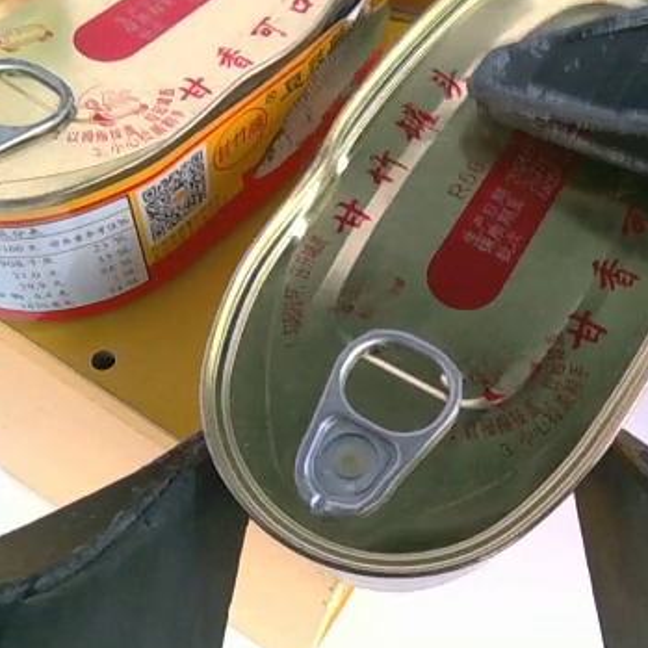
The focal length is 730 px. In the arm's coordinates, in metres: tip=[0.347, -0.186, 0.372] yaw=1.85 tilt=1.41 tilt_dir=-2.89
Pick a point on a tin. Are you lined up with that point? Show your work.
Tin: pixel (444, 325)
Going straight down, the gripper lands at: (408, 431)
Offset right in the picture: about 0.002 m
Offset up in the picture: about 0.009 m
Picture right, in the arm's axes = (cos(yaw), sin(yaw)) = (cos(1.85), sin(1.85)) = (-0.276, 0.961)
Picture up, in the arm's axes = (-sin(yaw), cos(yaw)) = (-0.961, -0.276)
Move = offset right * picture right + offset up * picture up = 0.002 * (-0.276, 0.961) + 0.009 * (-0.961, -0.276) = (-0.009, -0.001) m
Target = tip + move = (0.347, -0.186) + (-0.009, -0.001) = (0.338, -0.187) m
Length of the move = sqrt((-0.009)^2 + (-0.001)^2) = 0.009 m
Lined up (within 0.02 m)? 0.009 < 0.02, so yes
